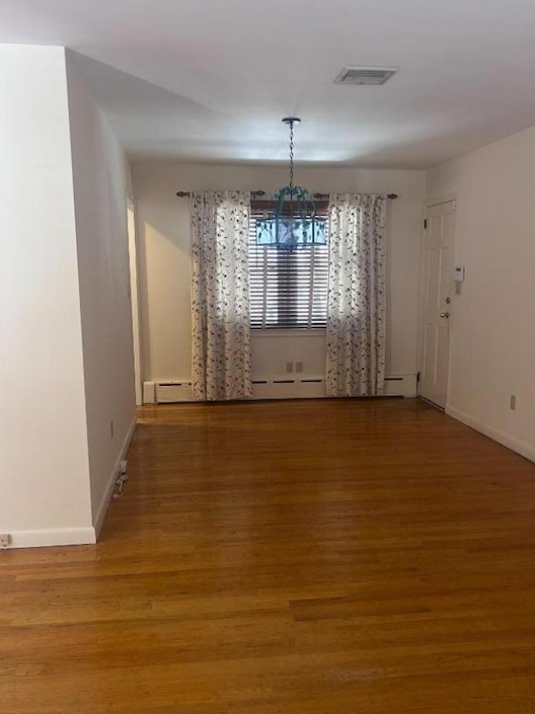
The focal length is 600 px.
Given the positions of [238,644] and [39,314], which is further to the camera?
[39,314]

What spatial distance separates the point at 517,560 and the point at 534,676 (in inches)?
35.2

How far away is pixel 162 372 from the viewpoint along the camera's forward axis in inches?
251

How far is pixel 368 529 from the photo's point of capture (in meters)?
3.28

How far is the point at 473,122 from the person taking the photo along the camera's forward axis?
4201 mm

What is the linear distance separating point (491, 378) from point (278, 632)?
3.32m

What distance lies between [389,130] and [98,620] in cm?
377

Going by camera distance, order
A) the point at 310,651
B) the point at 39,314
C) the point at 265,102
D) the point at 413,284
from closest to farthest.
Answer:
the point at 310,651 → the point at 39,314 → the point at 265,102 → the point at 413,284

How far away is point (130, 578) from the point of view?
280cm

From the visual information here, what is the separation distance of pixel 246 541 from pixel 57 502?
101cm

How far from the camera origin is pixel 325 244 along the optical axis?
5.99m

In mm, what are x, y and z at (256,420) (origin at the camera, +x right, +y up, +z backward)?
(-99, -605, -5657)

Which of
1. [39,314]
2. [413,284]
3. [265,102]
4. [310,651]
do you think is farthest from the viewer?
[413,284]

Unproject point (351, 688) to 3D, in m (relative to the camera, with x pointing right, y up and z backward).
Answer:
(0.29, -1.15, -2.03)

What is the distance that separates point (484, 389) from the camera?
16.7 ft

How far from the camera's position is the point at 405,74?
124 inches

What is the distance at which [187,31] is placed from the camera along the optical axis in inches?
103

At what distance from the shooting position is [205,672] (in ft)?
6.96

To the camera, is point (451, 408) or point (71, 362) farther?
point (451, 408)

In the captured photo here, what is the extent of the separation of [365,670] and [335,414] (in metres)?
3.82

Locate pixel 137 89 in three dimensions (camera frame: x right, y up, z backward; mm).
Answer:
(-728, 1497, -3441)

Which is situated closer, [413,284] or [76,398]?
[76,398]

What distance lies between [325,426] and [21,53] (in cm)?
368
